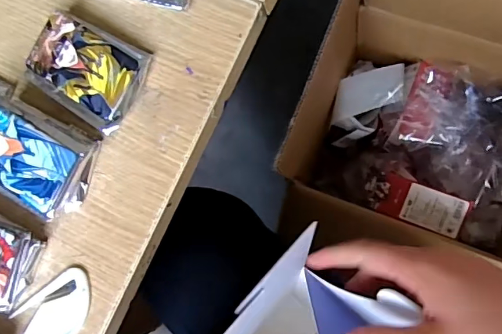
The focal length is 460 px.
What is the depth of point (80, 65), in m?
0.359
